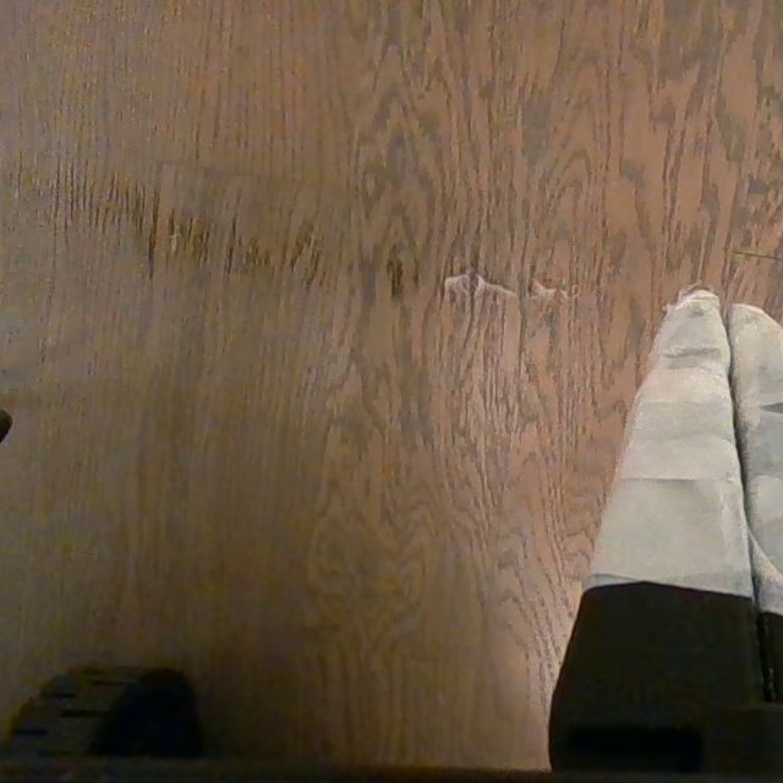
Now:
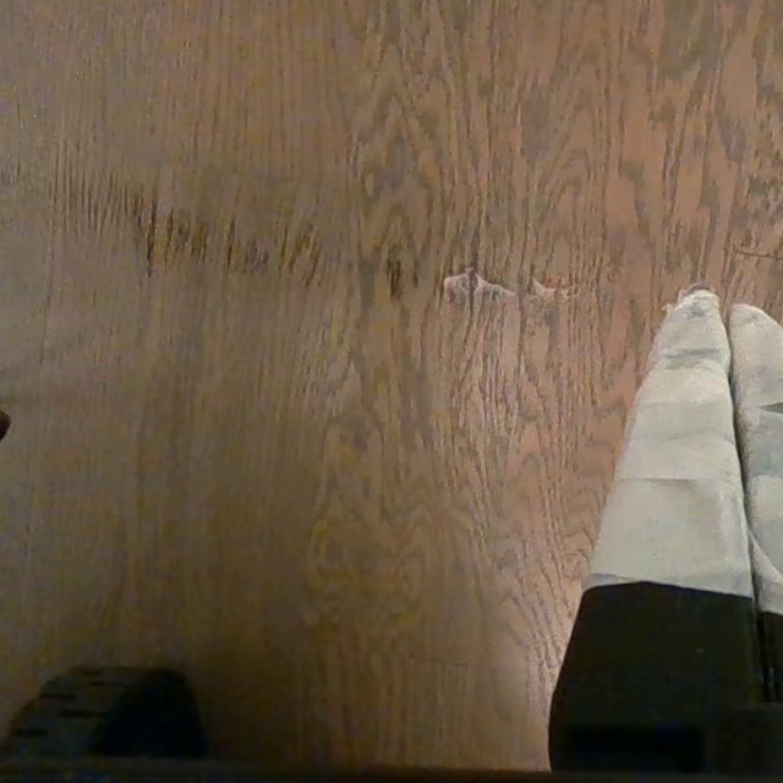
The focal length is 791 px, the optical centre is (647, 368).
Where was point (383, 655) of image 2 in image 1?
[384, 655]
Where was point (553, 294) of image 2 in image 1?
[554, 294]
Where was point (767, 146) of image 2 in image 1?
[767, 146]
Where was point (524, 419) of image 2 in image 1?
[524, 419]
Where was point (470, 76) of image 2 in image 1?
[471, 77]
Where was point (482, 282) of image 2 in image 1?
[483, 282]
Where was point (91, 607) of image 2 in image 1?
[92, 607]
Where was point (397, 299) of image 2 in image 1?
[397, 299]
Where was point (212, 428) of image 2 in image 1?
[213, 428]
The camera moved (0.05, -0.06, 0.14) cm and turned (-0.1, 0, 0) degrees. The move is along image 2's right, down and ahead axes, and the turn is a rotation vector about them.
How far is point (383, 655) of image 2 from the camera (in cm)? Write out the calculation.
Same point in image 1: (384, 655)
Lens distortion: small
With the camera's turn undone = (384, 655) rotated by (0.1, 0, 0) degrees = (384, 653)
Shift in y = 653 - 655 = -2 px, too small to triangulate
Depth ~ 58.3 cm
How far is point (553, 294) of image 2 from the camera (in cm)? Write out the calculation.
Same point in image 1: (554, 294)
Lens distortion: small
With the camera's turn undone = (554, 294) rotated by (0.1, 0, 0) degrees = (554, 293)
Shift in x = 554 - 553 = 1 px, too small to triangulate
Depth ~ 55.2 cm
